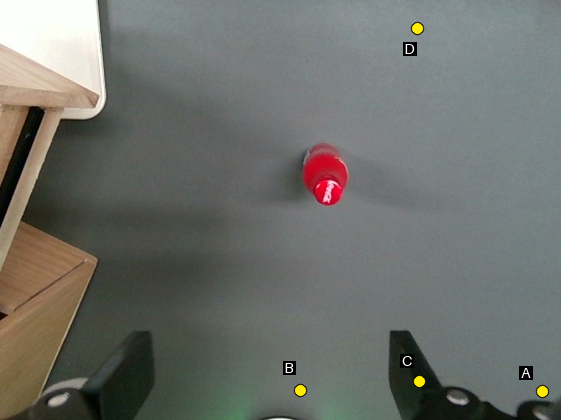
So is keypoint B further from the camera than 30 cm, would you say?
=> yes
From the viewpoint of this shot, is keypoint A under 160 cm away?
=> yes
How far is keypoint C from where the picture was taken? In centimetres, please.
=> roughly 10.6 cm
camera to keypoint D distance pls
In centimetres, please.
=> roughly 50.9 cm
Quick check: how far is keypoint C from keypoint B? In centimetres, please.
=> roughly 62.8 cm
